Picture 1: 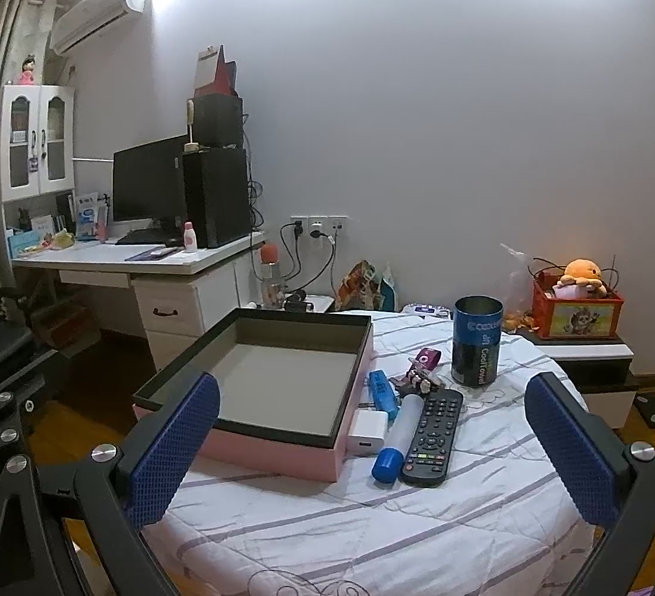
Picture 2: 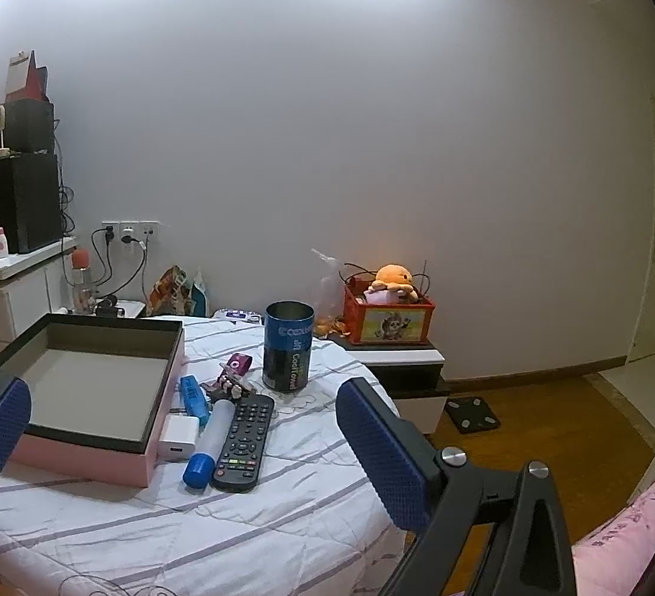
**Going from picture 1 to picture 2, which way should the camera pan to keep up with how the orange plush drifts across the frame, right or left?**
left

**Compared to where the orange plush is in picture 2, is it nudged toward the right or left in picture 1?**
right

